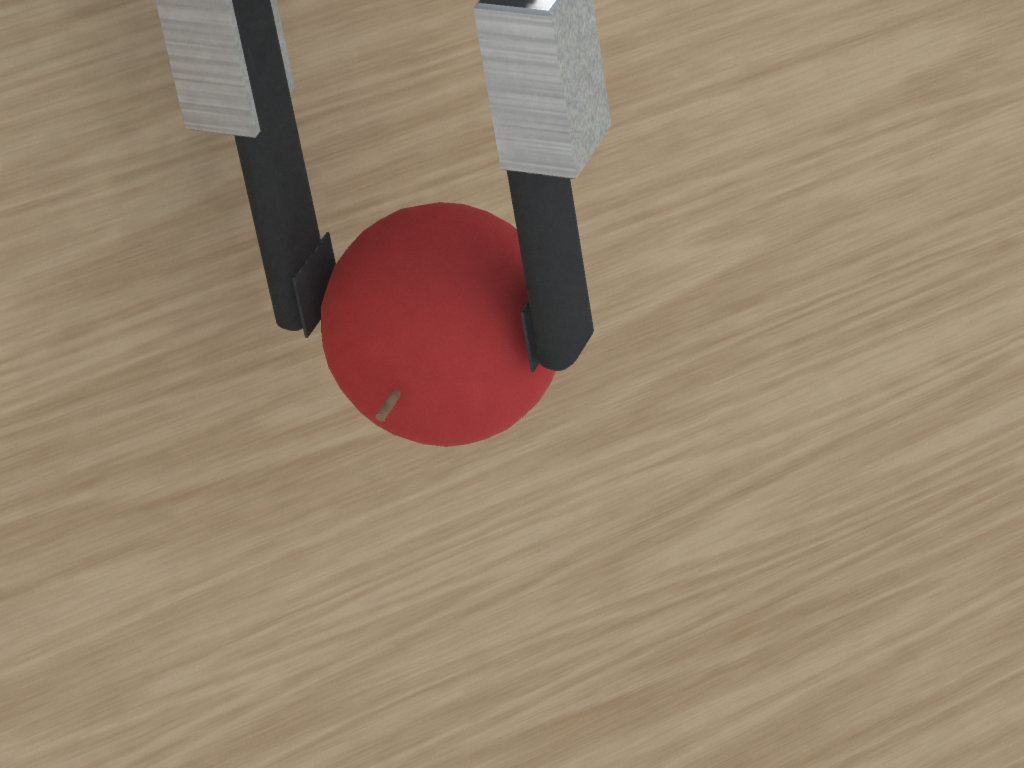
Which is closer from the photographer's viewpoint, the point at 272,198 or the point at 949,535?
the point at 272,198

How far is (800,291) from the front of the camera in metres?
1.105

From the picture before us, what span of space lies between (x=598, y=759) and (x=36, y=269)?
30.3cm

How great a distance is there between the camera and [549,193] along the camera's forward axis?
2.843 feet

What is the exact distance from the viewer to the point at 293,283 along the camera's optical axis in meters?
0.914

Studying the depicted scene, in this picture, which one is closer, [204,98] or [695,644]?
[204,98]

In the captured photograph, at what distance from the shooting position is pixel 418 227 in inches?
35.62

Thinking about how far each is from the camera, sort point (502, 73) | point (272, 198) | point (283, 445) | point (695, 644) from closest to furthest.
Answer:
point (502, 73) < point (272, 198) < point (283, 445) < point (695, 644)

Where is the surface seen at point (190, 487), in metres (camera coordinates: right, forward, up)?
(-0.089, 0.981, -0.029)

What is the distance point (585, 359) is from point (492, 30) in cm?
23.8

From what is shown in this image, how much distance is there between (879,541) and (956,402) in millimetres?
53

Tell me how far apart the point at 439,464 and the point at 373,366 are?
0.455ft

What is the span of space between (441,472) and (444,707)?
0.273ft

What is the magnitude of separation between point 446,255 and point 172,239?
3.39 inches

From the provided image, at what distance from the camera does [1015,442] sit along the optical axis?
120.4 cm

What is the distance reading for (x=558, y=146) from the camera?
2.782 ft

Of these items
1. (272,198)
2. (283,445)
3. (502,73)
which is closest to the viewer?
(502,73)

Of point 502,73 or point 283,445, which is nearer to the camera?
point 502,73

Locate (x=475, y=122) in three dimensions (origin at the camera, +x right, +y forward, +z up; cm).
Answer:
(-1.0, 99.2, 7.3)

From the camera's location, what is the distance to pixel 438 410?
903 mm

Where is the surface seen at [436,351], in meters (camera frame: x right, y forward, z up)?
(-0.019, 0.894, 0.008)

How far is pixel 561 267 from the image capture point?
2.888 feet

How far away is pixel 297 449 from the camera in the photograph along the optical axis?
100.0cm
